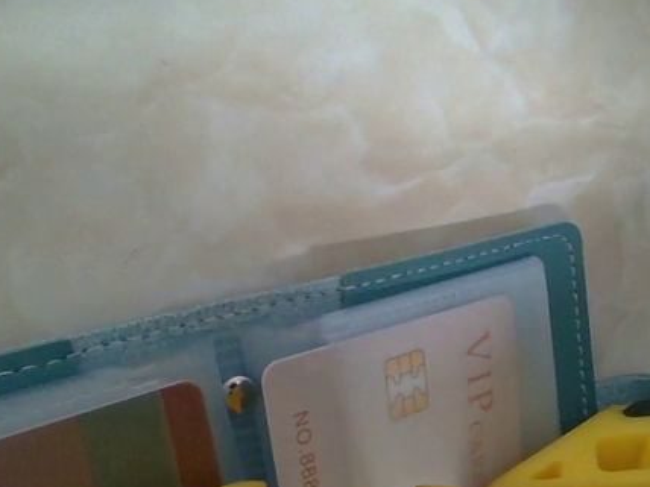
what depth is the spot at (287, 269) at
105 mm
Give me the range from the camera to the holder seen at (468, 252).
118 mm
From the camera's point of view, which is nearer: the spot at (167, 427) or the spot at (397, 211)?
The spot at (167, 427)
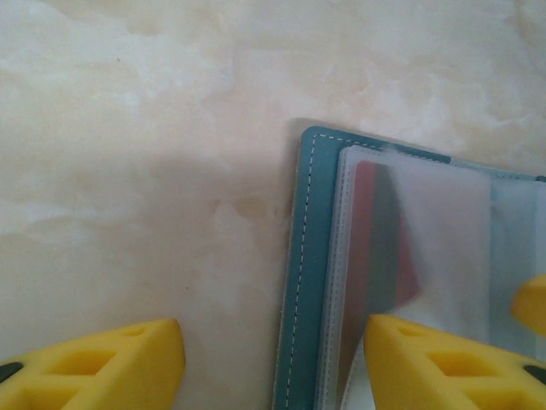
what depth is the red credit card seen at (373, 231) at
108 mm
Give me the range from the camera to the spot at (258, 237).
102 mm
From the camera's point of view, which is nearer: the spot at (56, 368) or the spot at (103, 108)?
The spot at (56, 368)
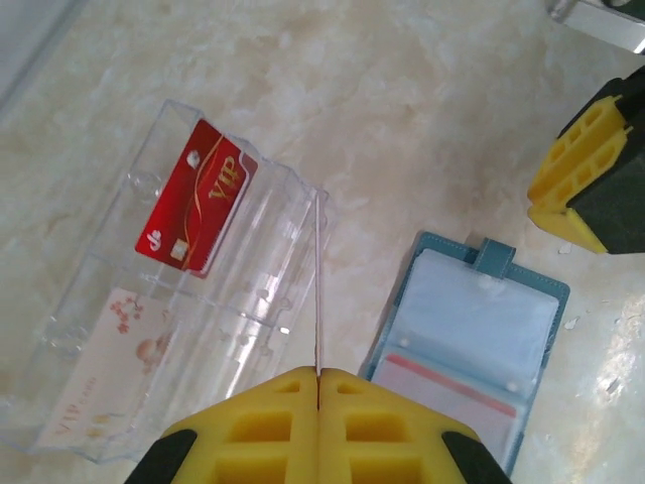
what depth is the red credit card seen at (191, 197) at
234 mm
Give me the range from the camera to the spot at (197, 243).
243 mm
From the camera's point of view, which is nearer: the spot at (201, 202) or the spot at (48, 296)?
The spot at (201, 202)
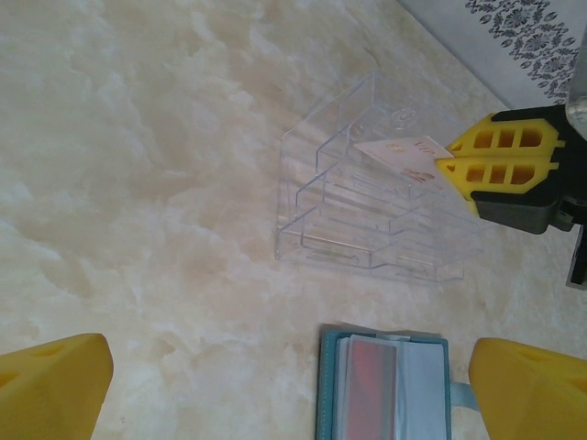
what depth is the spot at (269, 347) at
247 mm
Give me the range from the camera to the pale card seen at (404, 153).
218 mm
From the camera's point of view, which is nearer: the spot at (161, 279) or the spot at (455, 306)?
The spot at (161, 279)
